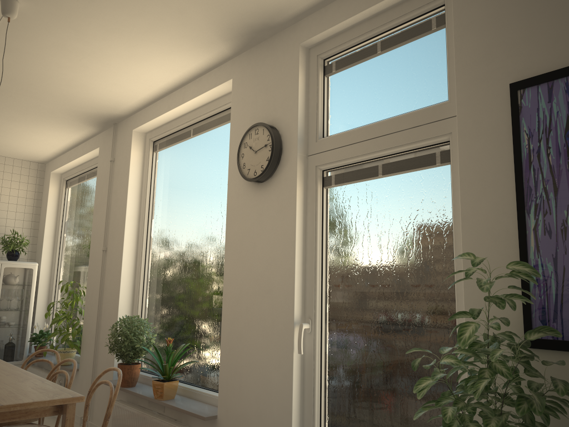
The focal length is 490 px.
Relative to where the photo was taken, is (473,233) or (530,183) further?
(473,233)

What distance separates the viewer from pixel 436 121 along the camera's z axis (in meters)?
2.27

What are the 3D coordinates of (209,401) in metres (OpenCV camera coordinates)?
(-0.51, 1.31, 3.36)

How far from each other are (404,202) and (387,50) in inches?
32.5

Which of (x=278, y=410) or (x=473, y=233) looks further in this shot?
(x=278, y=410)

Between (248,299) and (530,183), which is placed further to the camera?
(248,299)

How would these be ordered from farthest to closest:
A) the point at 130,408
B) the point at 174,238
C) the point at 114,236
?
the point at 114,236, the point at 174,238, the point at 130,408

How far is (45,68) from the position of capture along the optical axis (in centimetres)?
368

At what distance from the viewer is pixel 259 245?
2966 millimetres

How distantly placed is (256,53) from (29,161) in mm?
4390

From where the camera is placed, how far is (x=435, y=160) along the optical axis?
2.28m

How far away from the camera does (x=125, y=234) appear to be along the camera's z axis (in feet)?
14.5

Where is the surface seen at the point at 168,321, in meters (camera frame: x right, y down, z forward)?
(-0.94, 0.90, 3.98)

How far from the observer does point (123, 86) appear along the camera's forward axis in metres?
3.97

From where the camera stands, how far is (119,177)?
465 centimetres

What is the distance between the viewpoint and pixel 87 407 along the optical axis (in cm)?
290

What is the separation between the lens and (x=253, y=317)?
9.58 feet

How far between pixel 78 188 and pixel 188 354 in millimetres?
3288

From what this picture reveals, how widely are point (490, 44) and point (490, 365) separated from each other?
1293 mm

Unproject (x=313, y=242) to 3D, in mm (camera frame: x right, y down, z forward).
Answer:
(163, 183, 2747)

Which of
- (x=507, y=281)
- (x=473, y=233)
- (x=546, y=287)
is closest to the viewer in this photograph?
(x=546, y=287)

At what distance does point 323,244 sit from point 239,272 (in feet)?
2.08

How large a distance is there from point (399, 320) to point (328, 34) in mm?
1635
